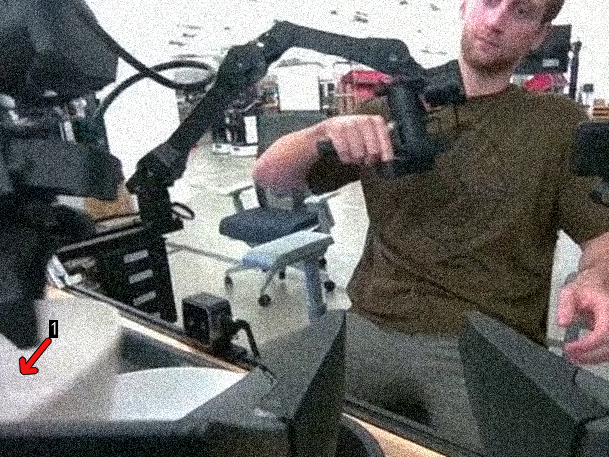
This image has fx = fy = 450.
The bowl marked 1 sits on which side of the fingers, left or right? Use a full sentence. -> In the photo, the bowl marked 1 is found to the left of the gripper.
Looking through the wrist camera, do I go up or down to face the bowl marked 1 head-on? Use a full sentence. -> To line up on the bowl marked 1, the camera view shows the gripper should go down.
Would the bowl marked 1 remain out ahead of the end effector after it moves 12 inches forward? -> no
